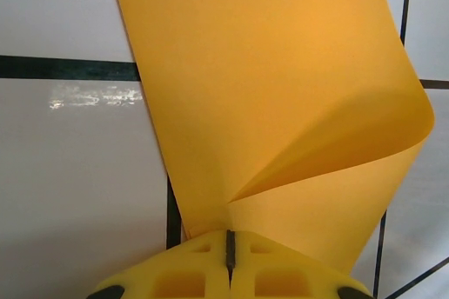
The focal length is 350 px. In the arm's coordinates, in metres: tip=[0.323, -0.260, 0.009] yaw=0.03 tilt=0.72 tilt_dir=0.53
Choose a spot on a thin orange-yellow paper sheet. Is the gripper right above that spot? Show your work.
Thin orange-yellow paper sheet: pixel (291, 111)
Spot straight below the gripper: (223, 243)
Gap right in the picture ≈ 0.025 m
Gap up in the picture ≈ 0.035 m
Picture right, in the arm's axes = (cos(yaw), sin(yaw)) = (cos(0.03), sin(0.03)) = (1.000, 0.030)
Picture up, in the arm's axes = (-sin(yaw), cos(yaw)) = (-0.030, 1.000)
Move = gap right * picture right + gap up * picture up = 0.025 * (1.000, 0.030) + 0.035 * (-0.030, 1.000) = (0.024, 0.036) m
Goal = tip + move = (0.323, -0.260) + (0.024, 0.036) = (0.347, -0.224) m
Distance to move = sqrt(0.024^2 + 0.036^2) = 0.043 m
Lined up (within 0.02 m)? 0.043 >= 0.02, so no
